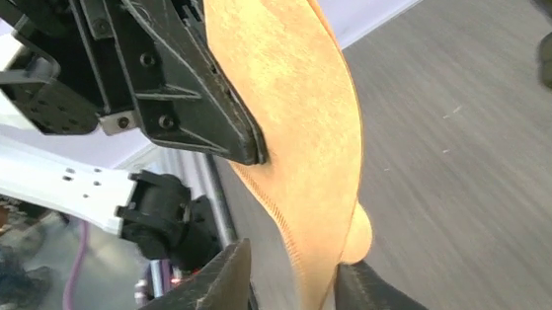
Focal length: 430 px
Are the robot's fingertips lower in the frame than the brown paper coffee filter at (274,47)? yes
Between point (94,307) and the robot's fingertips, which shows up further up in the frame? the robot's fingertips
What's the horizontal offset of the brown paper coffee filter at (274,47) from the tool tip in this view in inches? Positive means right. -0.2
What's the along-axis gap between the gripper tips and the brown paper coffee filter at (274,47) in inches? 1.6
